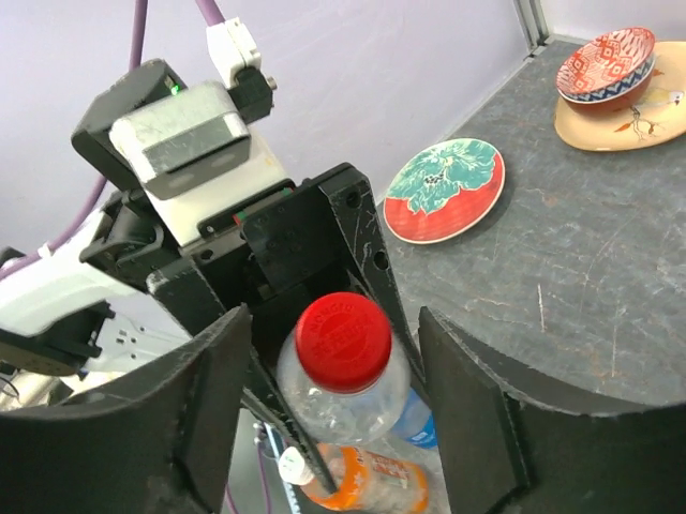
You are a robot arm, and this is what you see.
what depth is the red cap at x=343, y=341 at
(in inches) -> Somewhere near 5.2 in.
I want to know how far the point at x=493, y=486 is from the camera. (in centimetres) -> Its depth is about 8.1 cm.
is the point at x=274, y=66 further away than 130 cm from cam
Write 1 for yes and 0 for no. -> 0
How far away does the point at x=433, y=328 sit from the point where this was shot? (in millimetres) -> Roughly 128 mm from the viewpoint.
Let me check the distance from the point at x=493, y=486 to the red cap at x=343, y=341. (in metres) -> My estimate is 0.061 m.
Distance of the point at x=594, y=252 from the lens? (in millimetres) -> 534 mm or so.
